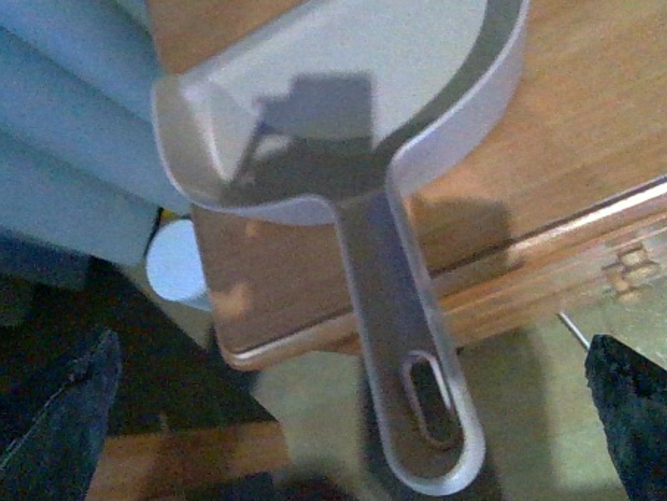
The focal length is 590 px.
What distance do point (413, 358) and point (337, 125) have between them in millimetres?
166

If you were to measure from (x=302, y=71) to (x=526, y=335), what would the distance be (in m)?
0.52

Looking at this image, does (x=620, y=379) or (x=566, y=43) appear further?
(x=566, y=43)

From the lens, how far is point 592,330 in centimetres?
72.6

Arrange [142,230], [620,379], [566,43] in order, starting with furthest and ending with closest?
[142,230] > [566,43] > [620,379]

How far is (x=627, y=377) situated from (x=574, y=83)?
0.24m

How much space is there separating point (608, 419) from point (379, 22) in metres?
0.30

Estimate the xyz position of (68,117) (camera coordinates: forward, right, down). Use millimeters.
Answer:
(604, -282, -142)

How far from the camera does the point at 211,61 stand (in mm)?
379

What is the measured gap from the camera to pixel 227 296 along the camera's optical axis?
34.5 centimetres

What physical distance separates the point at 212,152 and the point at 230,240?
0.06 meters

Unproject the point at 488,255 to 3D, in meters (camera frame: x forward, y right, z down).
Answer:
(0.292, 0.075, 0.002)

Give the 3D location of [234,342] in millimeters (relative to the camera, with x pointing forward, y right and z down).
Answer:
(336, -57, 52)

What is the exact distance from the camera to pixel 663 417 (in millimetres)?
83

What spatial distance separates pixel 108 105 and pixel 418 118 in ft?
1.48

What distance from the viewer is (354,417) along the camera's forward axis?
81.9 centimetres

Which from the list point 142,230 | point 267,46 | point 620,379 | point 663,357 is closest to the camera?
point 620,379

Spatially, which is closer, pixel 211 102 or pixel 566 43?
pixel 566 43

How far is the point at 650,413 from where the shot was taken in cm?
8.6

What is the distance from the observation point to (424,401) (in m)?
0.22

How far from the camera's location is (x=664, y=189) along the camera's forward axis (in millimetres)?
272

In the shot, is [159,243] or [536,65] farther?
[159,243]

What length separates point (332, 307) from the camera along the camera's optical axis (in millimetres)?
316
